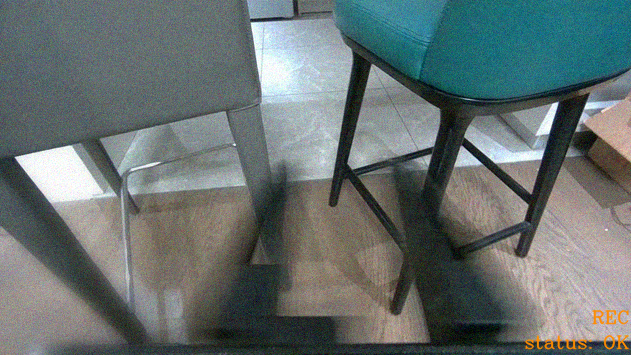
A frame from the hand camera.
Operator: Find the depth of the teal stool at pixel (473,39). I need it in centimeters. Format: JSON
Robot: {"answer_cm": 35.2}
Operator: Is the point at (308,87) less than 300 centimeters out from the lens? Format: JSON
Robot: {"answer": true}
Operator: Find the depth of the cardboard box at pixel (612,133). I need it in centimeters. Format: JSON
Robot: {"answer_cm": 95.3}
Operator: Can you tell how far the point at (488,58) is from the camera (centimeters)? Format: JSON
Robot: {"answer_cm": 35.9}
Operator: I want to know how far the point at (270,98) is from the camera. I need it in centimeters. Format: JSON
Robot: {"answer_cm": 147.2}
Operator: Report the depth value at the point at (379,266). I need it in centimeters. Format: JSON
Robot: {"answer_cm": 83.4}
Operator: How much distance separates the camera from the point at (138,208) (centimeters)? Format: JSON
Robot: {"answer_cm": 97.1}
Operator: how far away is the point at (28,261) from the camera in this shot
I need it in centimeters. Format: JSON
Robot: {"answer_cm": 86.5}
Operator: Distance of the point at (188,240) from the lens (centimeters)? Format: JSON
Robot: {"answer_cm": 90.6}
